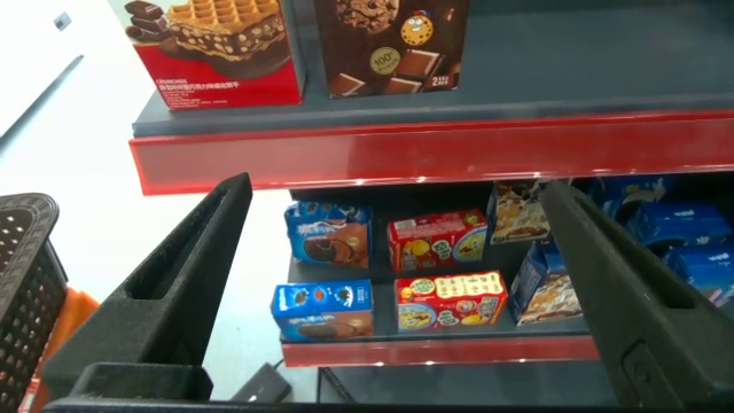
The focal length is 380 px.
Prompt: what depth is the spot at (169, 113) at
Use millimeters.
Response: ~256 millimeters

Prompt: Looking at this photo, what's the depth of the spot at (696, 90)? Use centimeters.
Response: ~23.7 centimeters

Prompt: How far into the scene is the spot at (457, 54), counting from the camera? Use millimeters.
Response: ~234 millimeters

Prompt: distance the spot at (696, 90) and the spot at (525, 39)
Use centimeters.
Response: ~11.5 centimeters

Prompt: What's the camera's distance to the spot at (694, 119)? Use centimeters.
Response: ~23.1 centimeters

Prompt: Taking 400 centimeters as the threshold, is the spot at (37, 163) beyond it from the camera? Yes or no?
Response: no

